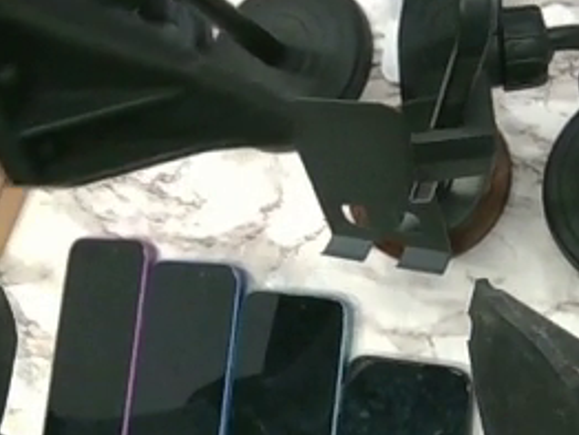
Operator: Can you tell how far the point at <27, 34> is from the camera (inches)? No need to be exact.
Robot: 9 inches
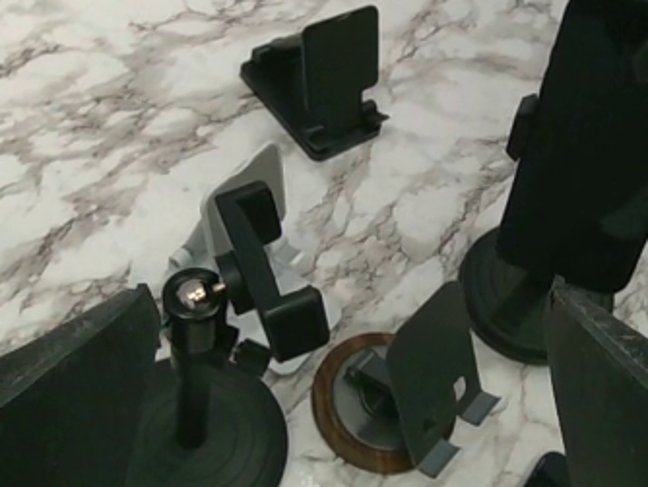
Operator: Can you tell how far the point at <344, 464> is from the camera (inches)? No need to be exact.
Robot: 18 inches
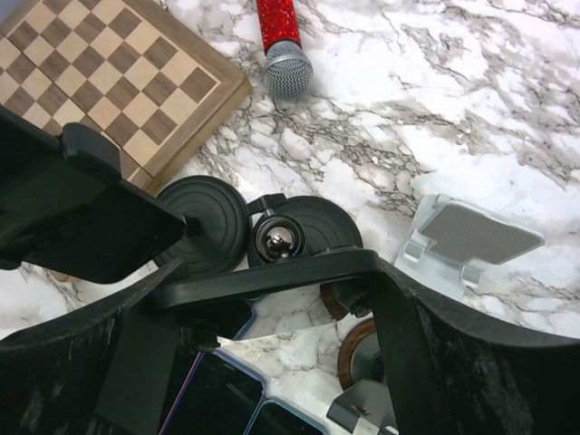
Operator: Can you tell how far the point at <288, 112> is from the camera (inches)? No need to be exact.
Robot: 15 inches
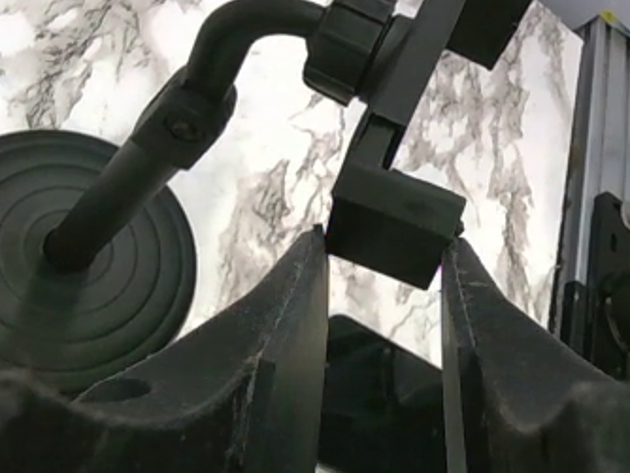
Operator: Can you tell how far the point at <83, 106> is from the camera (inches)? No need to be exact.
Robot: 14 inches
